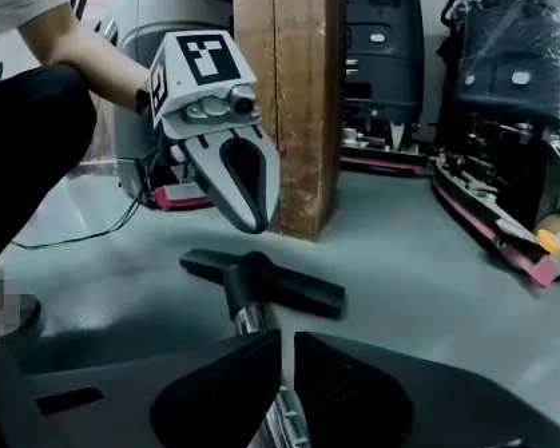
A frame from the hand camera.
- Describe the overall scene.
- A person at the left holds a pale gripper with black-and-white square markers above a smooth greenish floor. A black T-shaped attachment on a shiny metal tube lies below it, with the dark fingers of another gripper in the foreground. Behind them are a brown post and several large grey machines, one of them wrapped in clear plastic.
- quick q: pixel (316, 186) farther from cam than the black T-shaped floor nozzle seen at (280, 286)? True or false?
- true
- Which sits in front relative to the camera, pixel (193, 337) or pixel (409, 170)?
- pixel (193, 337)
- pixel (348, 217) or the shiny metal vacuum wand seen at (249, 317) nearer to camera
- the shiny metal vacuum wand seen at (249, 317)
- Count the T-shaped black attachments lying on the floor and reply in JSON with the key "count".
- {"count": 1}
- Pixel (304, 318) further away than pixel (392, 248)? True or false?
- false
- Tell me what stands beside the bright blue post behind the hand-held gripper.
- The post is brown, with grey machines nearby.
